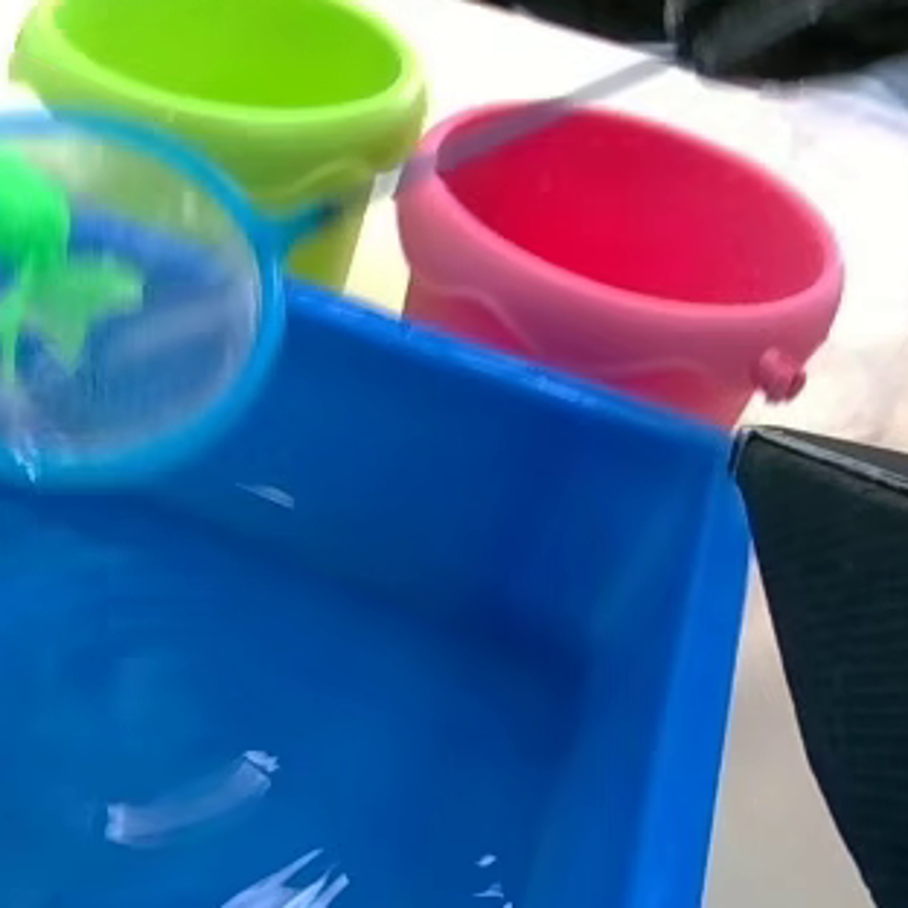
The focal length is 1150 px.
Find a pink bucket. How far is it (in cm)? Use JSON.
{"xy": [685, 321], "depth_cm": 23.8}
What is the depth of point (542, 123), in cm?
30.5
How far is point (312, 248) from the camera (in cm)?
30.3
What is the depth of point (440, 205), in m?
0.26
